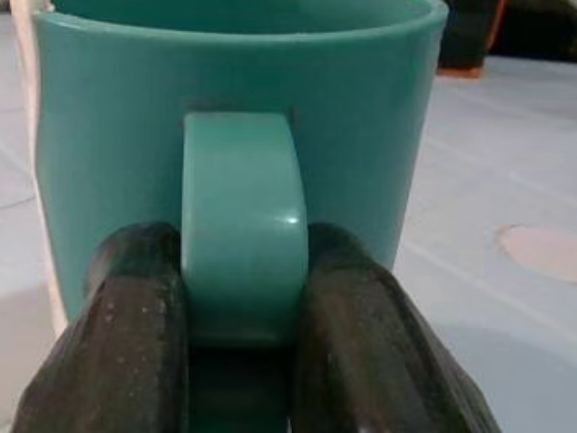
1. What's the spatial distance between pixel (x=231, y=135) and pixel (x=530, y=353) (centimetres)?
15.7 cm
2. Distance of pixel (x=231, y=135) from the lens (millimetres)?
92 mm
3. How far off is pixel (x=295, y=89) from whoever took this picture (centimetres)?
10.0 cm
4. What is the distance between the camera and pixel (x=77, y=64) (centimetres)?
10.4 cm
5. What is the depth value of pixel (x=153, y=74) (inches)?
3.8 in
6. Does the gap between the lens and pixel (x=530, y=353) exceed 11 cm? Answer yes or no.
yes
